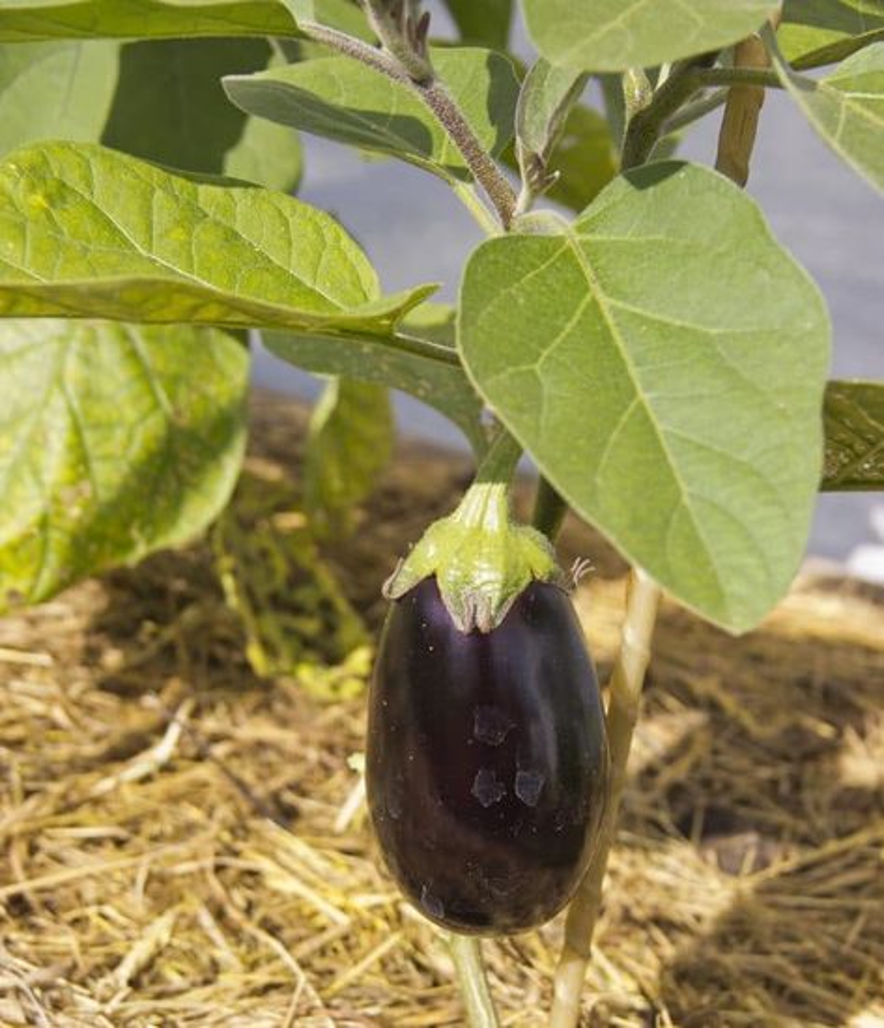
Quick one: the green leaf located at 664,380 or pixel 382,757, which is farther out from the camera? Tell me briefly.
It's pixel 382,757.
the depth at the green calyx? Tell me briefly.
The green calyx sits about 86.5 centimetres away.
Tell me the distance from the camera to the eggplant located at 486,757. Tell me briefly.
Maybe 86.4 centimetres.
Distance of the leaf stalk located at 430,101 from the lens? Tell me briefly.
It's roughly 83.3 centimetres from the lens.
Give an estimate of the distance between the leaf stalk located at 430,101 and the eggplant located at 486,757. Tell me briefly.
Looks like 22.7 centimetres.
